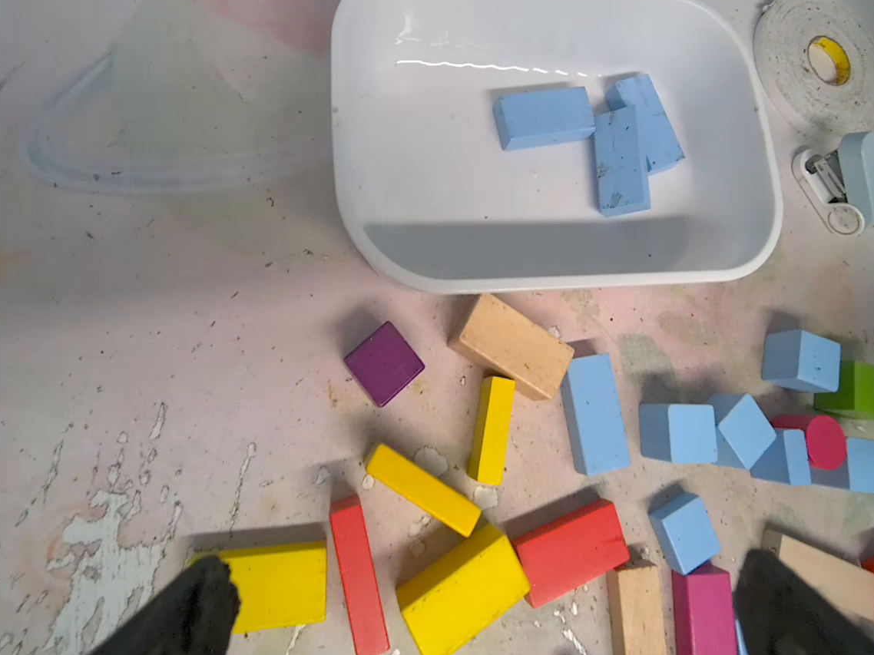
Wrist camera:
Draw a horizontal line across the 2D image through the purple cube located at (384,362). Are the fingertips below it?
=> yes
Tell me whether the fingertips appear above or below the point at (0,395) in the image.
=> below
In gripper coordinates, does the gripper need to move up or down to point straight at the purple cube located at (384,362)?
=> down
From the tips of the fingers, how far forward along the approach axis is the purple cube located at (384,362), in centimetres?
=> 14.5
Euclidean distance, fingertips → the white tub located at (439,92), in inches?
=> 10.9
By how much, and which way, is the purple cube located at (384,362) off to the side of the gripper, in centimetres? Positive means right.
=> -4.8
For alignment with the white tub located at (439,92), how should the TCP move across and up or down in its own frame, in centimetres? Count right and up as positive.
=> (-2.7, 3.2)
